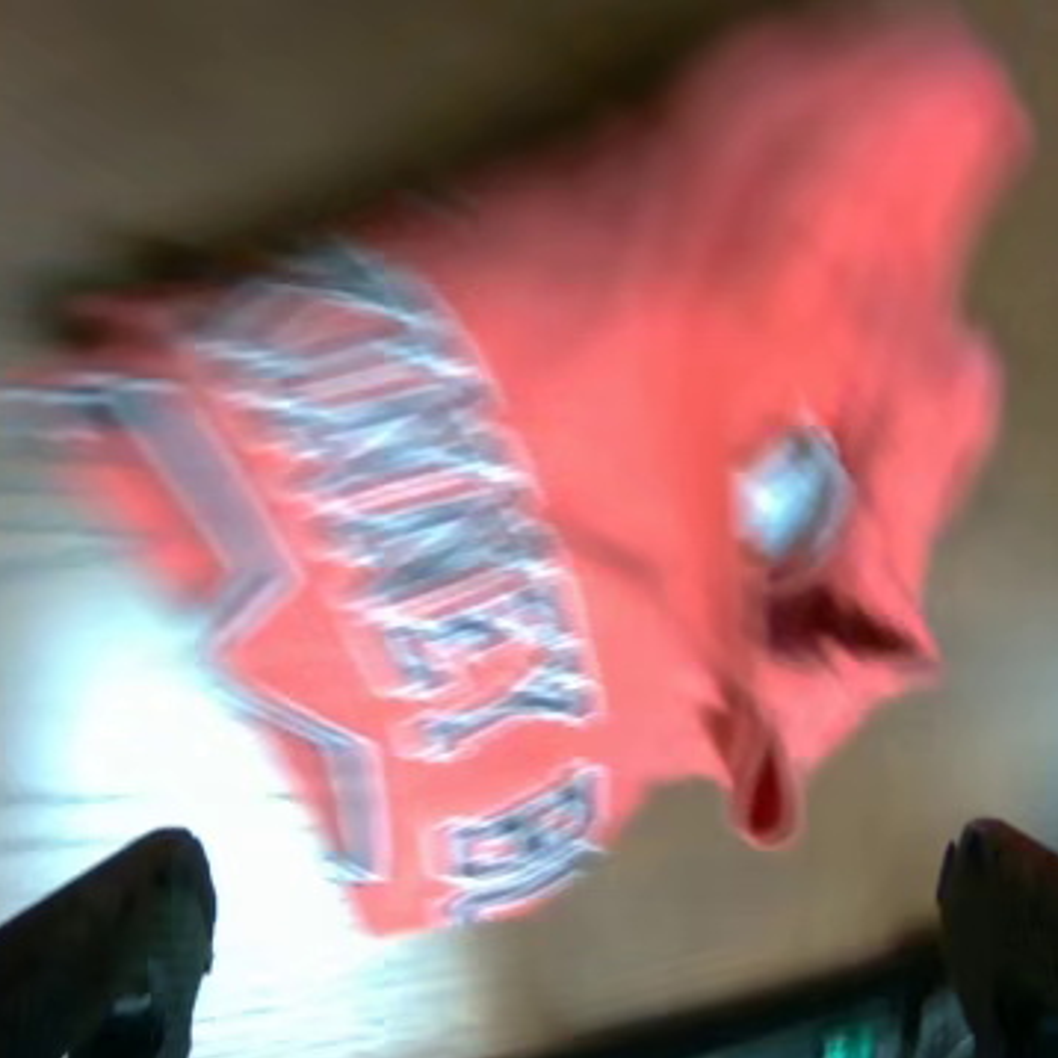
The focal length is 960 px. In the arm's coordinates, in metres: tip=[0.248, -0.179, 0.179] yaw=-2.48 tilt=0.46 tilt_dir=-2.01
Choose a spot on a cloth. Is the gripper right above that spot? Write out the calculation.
Cloth: pixel (438, 444)
Going straight down, the gripper lands at: (335, 543)
Error right in the image ~ 0.024 m
Error up in the image ~ 0.021 m
Image right, in the arm's axes = (cos(yaw), sin(yaw)) = (cos(-2.48), sin(-2.48)) = (-0.789, -0.614)
Image up, in the arm's axes = (-sin(yaw), cos(yaw)) = (0.614, -0.789)
Move = error right * image right + error up * image up = 0.024 * (-0.789, -0.614) + 0.021 * (0.614, -0.789) = (-0.006, -0.031) m
New position = tip + move = (0.248, -0.179) + (-0.006, -0.031) = (0.242, -0.210) m
Distance to move = sqrt((-0.006)**2 + (-0.031)**2) = 0.032 m
Lined up (within 0.02 m)? 0.032 >= 0.02, so no
